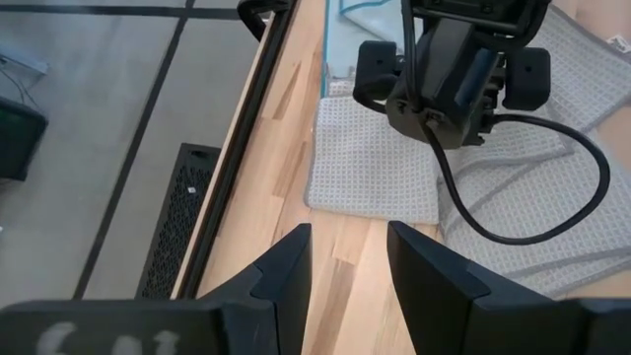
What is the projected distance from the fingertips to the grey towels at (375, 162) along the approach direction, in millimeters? 320 mm.
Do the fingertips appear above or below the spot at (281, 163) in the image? Below.
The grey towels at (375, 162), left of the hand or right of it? Right.
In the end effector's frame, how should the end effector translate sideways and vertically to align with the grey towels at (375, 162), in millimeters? Right by 65 mm, down by 69 mm.
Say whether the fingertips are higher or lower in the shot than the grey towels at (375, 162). Lower.
